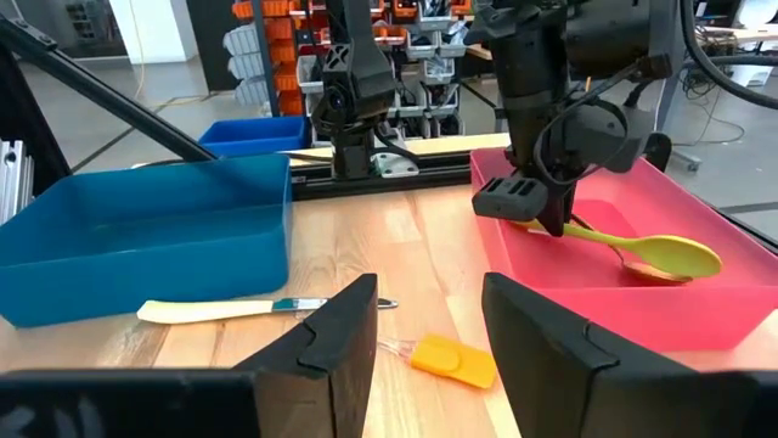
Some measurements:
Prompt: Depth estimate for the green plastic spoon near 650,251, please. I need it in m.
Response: 0.340

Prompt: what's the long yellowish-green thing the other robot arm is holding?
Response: it's a spoon.

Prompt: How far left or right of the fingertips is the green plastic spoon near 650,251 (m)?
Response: right by 0.215

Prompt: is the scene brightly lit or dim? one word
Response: bright

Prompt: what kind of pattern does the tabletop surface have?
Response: light wood grain

